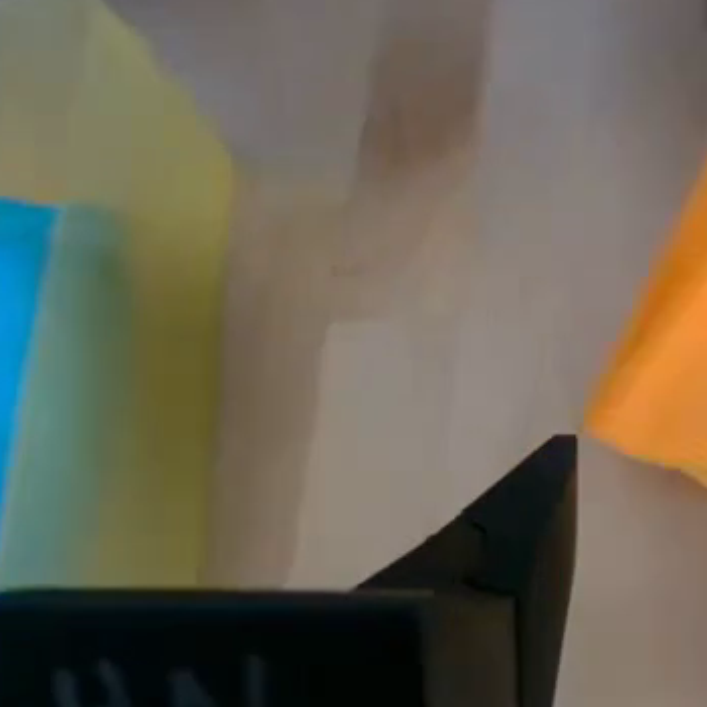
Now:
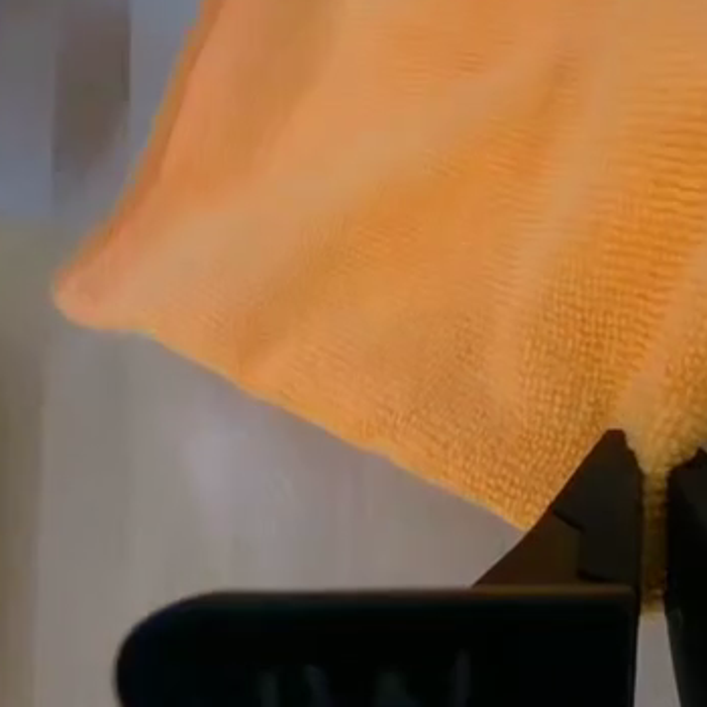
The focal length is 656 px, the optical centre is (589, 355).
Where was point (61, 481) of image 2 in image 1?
[335, 453]
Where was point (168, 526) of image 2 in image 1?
hidden
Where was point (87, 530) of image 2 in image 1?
[371, 512]
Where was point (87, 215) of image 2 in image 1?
[398, 191]
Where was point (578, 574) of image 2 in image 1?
on the gripper
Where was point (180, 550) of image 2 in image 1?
hidden
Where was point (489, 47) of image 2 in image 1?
out of view
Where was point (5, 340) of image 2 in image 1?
[260, 284]
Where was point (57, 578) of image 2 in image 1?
[321, 553]
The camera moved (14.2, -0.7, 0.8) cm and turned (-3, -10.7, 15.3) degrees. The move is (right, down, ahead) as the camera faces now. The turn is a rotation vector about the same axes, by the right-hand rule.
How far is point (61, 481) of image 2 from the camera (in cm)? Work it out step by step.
In image 1: (335, 453)
Lens distortion: too large to triangulate
Depth by eye: about 21.3 cm
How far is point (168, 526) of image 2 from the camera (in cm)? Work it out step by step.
In image 1: hidden, so can't triangulate
Depth by eye: about 18.7 cm
